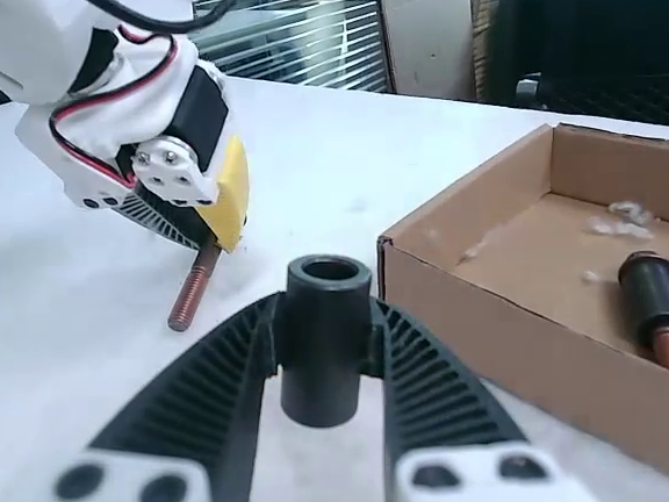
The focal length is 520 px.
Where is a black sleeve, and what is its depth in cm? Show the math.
Pixel: (326, 374)
Edges: (317, 426), (328, 255)
Apparent span = sqrt((328 - 317)^2 + (426 - 255)^2) = 171 px
Real span: about 4.1 cm
Depth = focal length * real span / apparent span = 520 * 4.1 / 171 = 12.5 cm
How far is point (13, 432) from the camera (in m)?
0.190
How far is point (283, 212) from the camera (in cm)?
31.8
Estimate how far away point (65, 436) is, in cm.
18.8
